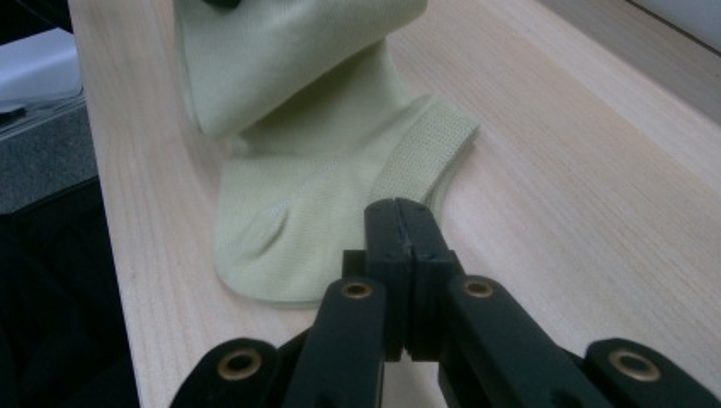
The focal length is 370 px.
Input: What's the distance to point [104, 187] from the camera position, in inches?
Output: 5.7 inches.
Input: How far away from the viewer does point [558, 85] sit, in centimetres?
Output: 15.1 centimetres.
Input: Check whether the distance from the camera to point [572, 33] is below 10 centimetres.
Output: No.
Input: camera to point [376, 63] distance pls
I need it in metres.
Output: 0.153 metres.
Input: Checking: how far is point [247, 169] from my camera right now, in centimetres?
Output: 14.4 centimetres.
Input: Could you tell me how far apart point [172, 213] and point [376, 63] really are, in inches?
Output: 3.9 inches.
